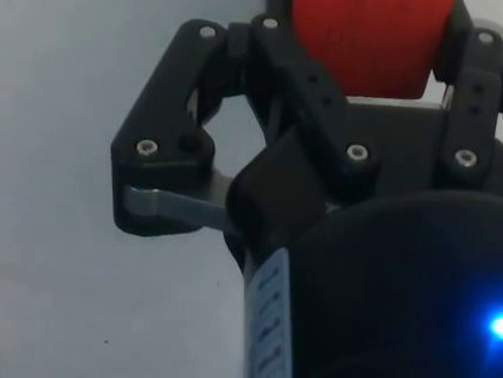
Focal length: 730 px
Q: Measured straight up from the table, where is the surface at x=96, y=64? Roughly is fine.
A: Approximately 0 inches.
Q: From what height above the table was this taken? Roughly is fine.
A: Approximately 15 inches.
